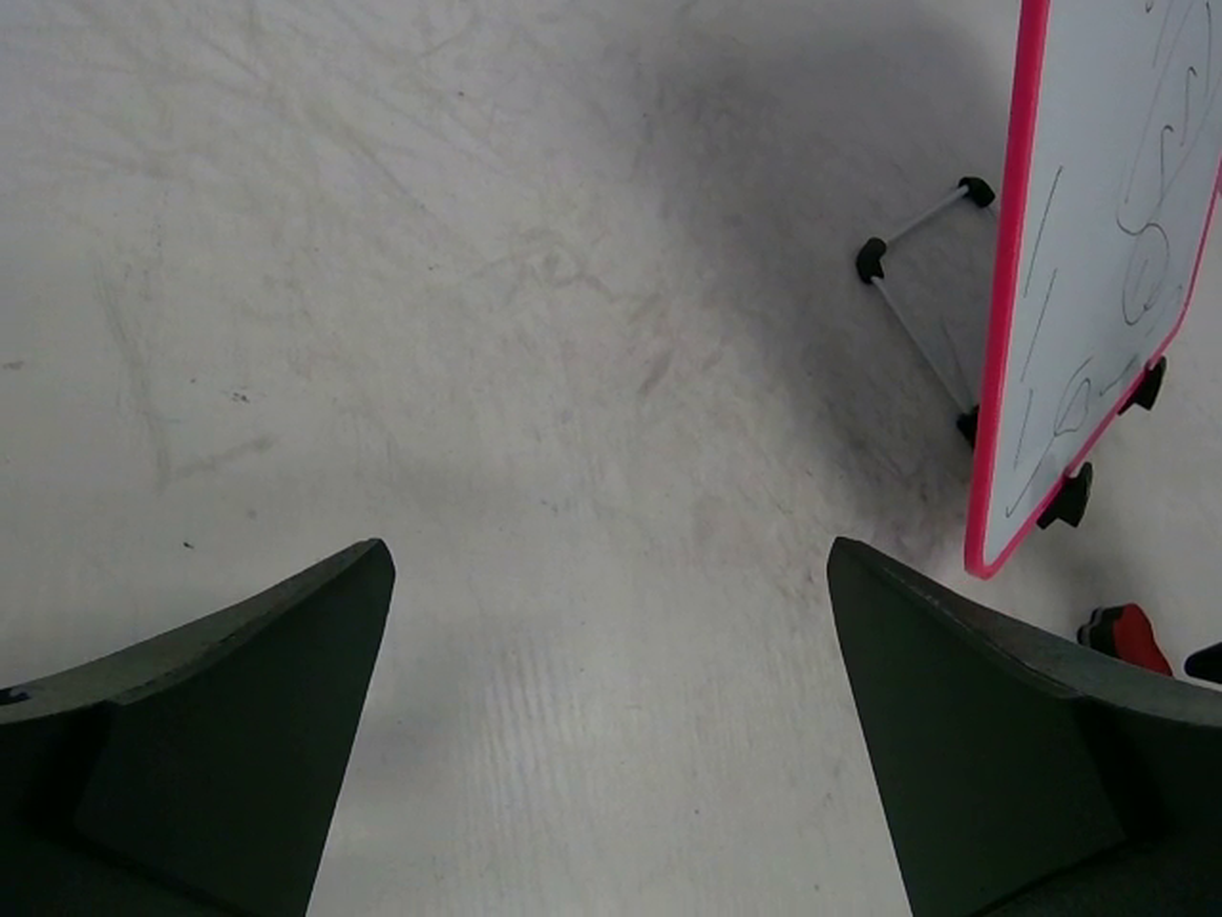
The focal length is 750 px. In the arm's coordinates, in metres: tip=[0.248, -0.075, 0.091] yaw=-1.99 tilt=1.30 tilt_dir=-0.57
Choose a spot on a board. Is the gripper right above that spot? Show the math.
Board: at (1114, 148)
Going straight down, the gripper lands at: (469, 622)
Error right in the image: about 0.199 m
Error up in the image: about 0.176 m
Image right, in the arm's axes = (cos(yaw), sin(yaw)) = (cos(-1.99), sin(-1.99)) = (-0.407, -0.913)
Image up, in the arm's axes = (-sin(yaw), cos(yaw)) = (0.913, -0.407)
Move = error right * image right + error up * image up = 0.199 * (-0.407, -0.913) + 0.176 * (0.913, -0.407) = (0.080, -0.253) m
Goal = tip + move = (0.248, -0.075) + (0.080, -0.253) = (0.328, -0.328) m
Length of the move = sqrt(0.080^2 + (-0.253)^2) = 0.265 m
Lined up (within 0.02 m)? 0.265 >= 0.02, so no
